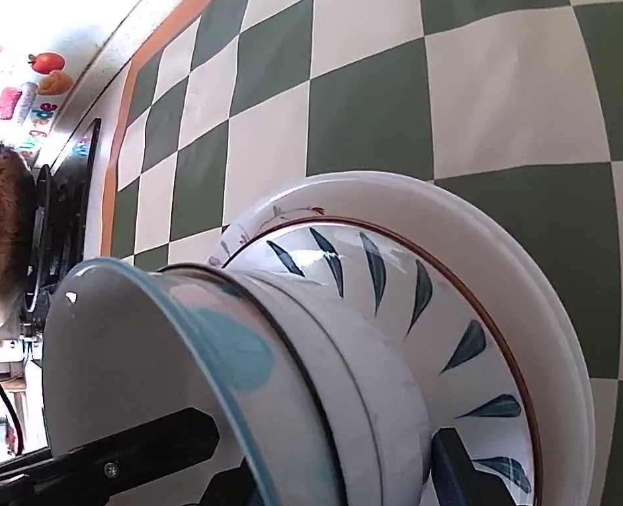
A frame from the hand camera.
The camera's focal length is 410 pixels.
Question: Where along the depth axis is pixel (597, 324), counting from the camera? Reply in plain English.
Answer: 11.4 centimetres or so.

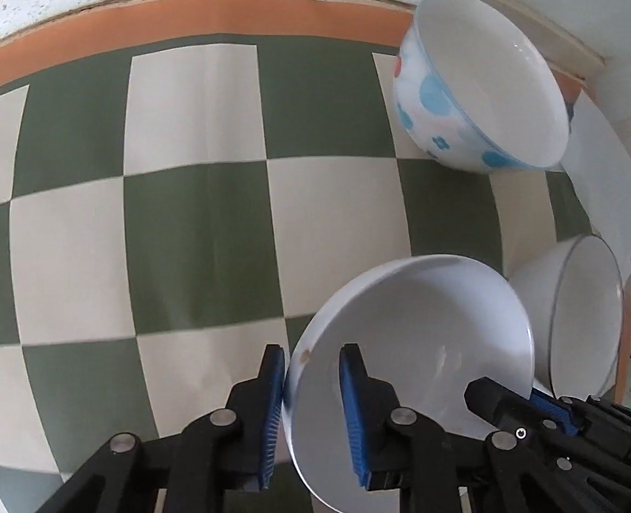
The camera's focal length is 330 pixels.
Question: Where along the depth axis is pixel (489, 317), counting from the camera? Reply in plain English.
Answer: 13.4 centimetres or so.

